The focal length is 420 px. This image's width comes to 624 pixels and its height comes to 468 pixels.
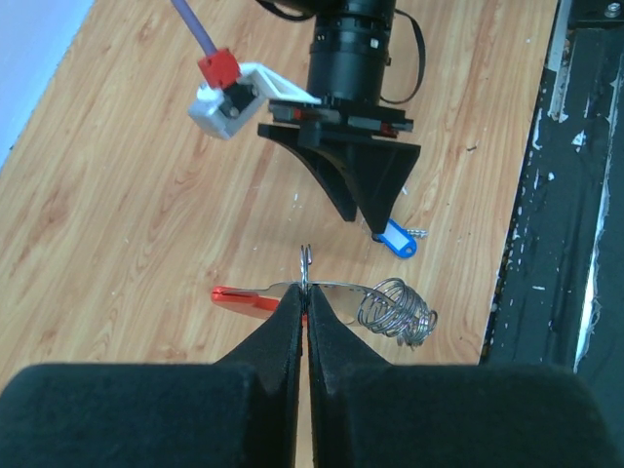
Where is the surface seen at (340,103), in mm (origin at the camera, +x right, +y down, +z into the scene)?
(19, -86, 280)

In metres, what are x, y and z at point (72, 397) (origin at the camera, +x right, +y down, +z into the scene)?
(-0.019, 0.013, 0.033)

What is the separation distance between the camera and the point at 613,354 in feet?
1.042

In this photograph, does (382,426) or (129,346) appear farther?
(129,346)

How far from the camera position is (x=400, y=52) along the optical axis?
0.480 meters

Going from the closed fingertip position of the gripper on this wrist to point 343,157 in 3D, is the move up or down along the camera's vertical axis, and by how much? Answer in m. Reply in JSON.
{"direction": "up", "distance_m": 0.074}

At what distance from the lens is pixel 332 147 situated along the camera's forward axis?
28.9 cm

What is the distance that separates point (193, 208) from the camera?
492 mm

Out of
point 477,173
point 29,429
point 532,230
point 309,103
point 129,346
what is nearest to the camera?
point 29,429

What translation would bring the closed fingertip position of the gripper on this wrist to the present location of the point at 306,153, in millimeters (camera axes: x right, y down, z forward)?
(-2, -85, 193)

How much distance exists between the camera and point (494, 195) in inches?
15.38

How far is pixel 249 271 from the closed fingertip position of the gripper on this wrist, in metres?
0.299

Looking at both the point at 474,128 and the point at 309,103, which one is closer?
the point at 309,103

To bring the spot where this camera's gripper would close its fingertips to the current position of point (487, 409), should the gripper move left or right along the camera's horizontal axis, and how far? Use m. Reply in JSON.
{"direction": "right", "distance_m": 0.016}

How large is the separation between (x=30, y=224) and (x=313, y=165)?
1.475ft

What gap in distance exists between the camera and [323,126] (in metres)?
0.277

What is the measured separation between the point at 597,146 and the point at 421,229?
170mm

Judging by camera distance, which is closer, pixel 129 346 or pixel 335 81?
pixel 335 81

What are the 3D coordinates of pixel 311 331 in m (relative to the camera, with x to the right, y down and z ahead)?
(0.000, 0.023, 0.102)

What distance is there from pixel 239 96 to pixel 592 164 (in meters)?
0.314

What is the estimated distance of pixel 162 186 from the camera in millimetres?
519

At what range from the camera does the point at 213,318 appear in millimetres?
435

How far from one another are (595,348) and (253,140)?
0.392 m

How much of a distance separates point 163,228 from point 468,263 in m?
0.339

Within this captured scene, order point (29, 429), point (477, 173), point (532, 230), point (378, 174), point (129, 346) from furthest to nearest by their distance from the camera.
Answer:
point (129, 346), point (477, 173), point (532, 230), point (378, 174), point (29, 429)

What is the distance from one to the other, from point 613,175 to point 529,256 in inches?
3.98

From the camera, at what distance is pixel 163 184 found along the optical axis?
520 millimetres
